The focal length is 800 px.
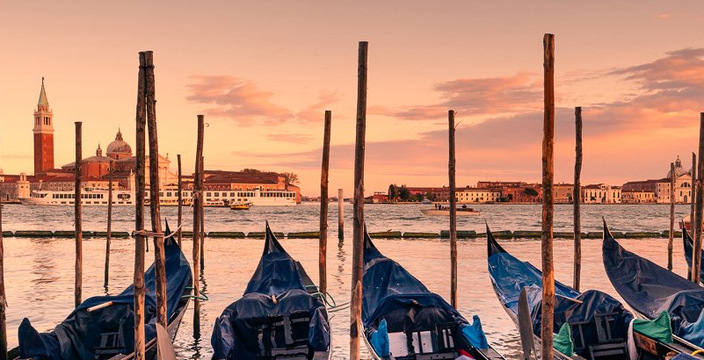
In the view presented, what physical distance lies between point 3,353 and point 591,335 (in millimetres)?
9546

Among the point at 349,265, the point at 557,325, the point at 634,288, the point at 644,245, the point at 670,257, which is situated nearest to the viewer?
the point at 557,325

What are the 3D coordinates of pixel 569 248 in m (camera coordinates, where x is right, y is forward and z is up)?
(10.98, 42.79, -3.48)

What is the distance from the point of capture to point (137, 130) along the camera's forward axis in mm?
10638

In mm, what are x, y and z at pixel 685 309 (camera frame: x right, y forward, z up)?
(5549, 14313, -2160)

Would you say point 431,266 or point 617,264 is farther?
point 431,266

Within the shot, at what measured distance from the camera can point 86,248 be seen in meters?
41.2

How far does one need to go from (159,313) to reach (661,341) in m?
7.27

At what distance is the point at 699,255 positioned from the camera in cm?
1729

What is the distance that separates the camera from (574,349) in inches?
495

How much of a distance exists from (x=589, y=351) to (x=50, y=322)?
12.3 metres

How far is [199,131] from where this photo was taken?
18.8 metres

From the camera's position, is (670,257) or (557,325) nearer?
(557,325)

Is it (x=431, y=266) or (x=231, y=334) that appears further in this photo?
(x=431, y=266)

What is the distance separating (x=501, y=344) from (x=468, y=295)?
832cm

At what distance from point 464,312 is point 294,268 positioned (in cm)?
637

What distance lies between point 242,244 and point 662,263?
21.2 meters

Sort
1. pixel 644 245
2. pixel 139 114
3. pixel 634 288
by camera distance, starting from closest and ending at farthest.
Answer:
pixel 139 114 < pixel 634 288 < pixel 644 245

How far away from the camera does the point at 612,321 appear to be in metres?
12.8

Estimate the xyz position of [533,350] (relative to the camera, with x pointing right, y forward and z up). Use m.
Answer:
(1.58, 7.47, -1.52)

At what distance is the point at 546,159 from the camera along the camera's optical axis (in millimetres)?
10803

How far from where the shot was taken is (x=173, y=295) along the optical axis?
1340 cm

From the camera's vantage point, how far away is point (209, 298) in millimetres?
24067
